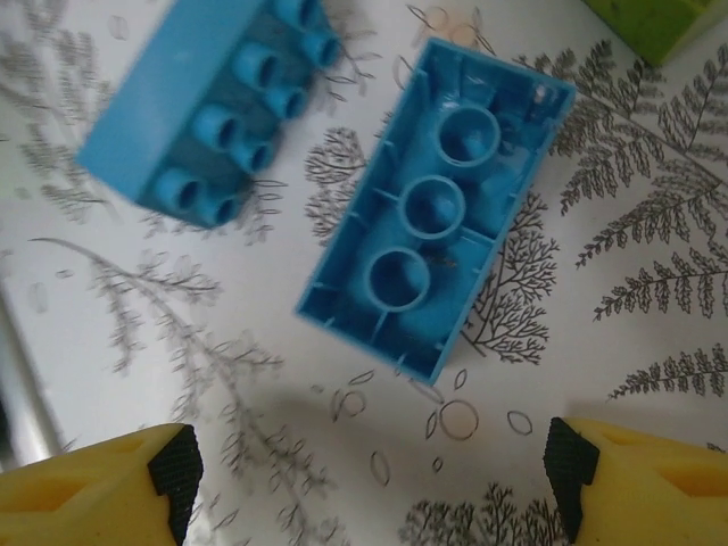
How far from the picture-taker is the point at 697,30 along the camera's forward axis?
0.311ft

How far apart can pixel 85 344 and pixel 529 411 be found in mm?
121

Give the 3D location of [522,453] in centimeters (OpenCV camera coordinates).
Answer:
(3.6, 4.2, 10.2)

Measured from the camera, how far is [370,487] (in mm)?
108

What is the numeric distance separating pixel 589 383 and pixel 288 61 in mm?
103

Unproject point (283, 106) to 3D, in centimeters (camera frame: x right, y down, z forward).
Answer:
(-2.0, -4.1, 10.8)

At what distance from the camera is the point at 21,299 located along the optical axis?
0.433 ft

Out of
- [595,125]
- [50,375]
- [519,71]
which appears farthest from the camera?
[50,375]

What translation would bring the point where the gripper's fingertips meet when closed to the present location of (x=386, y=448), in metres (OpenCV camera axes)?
(0.003, 0.007, 0.014)

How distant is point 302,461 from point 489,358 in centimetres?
5.3

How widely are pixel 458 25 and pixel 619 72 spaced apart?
4.1 centimetres

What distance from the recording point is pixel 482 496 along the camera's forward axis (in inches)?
4.04

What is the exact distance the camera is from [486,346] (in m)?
0.105

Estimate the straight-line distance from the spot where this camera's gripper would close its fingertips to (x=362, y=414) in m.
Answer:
0.016

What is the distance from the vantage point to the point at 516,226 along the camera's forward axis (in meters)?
0.107

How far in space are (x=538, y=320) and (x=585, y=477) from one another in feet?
0.118

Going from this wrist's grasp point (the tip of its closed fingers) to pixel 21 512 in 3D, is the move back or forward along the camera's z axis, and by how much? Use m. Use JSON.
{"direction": "back", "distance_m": 0.034}

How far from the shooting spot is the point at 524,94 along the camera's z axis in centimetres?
9.1

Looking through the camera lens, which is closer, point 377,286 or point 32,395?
point 377,286

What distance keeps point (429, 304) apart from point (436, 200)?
0.024 m

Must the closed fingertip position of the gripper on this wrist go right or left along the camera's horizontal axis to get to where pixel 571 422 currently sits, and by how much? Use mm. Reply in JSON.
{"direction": "right", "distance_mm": 39}

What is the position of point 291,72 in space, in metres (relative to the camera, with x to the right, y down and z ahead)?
(-0.019, -0.050, 0.110)

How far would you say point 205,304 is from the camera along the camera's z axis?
0.120 meters

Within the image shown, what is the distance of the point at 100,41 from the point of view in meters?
0.135

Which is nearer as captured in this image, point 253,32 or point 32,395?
point 253,32

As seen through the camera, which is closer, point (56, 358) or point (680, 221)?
point (680, 221)

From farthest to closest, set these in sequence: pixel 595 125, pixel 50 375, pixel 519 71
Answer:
pixel 50 375
pixel 595 125
pixel 519 71
